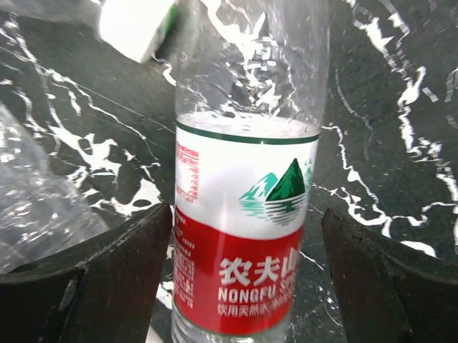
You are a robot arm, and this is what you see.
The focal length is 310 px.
* **TCP to the bottle located at (251, 91) along tool axis:** 14 millimetres
* **lateral correction for the bottle located at (251, 91):** right 3 millimetres
